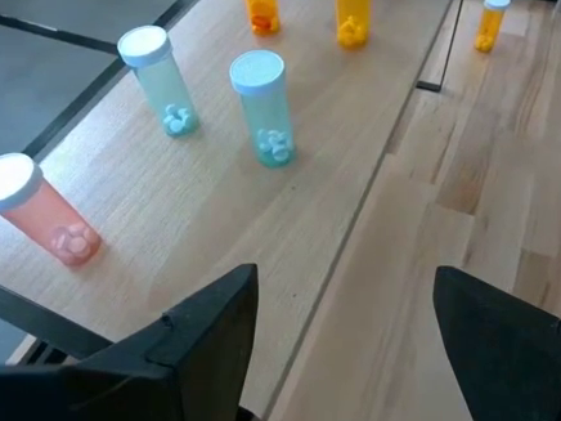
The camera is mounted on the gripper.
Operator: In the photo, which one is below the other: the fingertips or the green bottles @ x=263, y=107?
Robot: the fingertips
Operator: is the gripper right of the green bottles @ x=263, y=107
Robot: yep
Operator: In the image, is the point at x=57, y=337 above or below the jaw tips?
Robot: below
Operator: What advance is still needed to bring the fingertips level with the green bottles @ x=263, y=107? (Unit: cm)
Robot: 11.4 cm
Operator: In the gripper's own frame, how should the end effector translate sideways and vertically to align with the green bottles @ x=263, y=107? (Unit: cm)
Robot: left: 3.7 cm; up: 3.4 cm
